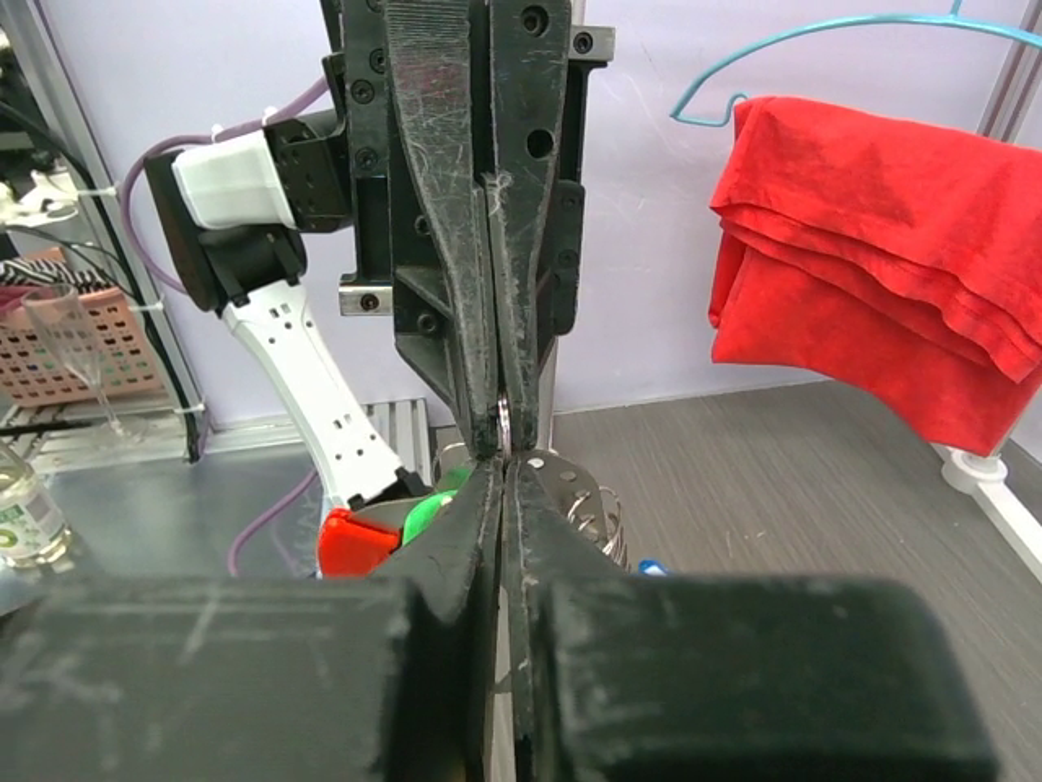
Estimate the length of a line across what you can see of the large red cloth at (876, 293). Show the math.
Physical size ~ 25.3 cm
Endpoints: (858, 385), (911, 123)
Size in the image = sqrt((911 - 858)**2 + (385 - 123)**2) = 267 px
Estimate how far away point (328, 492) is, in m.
0.542
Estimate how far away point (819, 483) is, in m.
0.741
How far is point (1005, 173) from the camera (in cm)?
47.4
